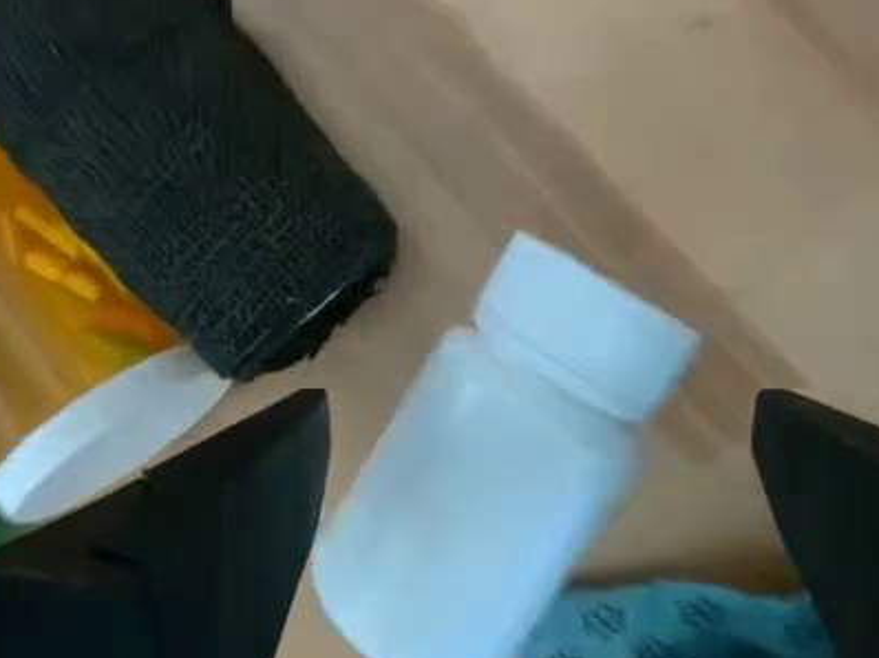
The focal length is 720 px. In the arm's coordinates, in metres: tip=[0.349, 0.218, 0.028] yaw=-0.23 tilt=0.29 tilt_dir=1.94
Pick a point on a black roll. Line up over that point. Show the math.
Black roll: at (138, 138)
Spot straight below the gripper: (549, 370)
Error right in the picture ≈ -0.057 m
Error up in the picture ≈ 0.041 m
Picture right, in the arm's axes = (cos(yaw), sin(yaw)) = (cos(-0.23), sin(-0.23)) = (0.974, -0.228)
Picture up, in the arm's axes = (-sin(yaw), cos(yaw)) = (0.228, 0.974)
Move = error right · picture right + error up · picture up = -0.057 · (0.974, -0.228) + 0.041 · (0.228, 0.974) = (-0.046, 0.053) m
Target = tip + move = (0.349, 0.218) + (-0.046, 0.053) = (0.303, 0.271) m
Length of the move = √((-0.046)² + 0.053²) = 0.070 m
Lined up before moving (within 0.02 m)? 0.070 ≥ 0.02, so no
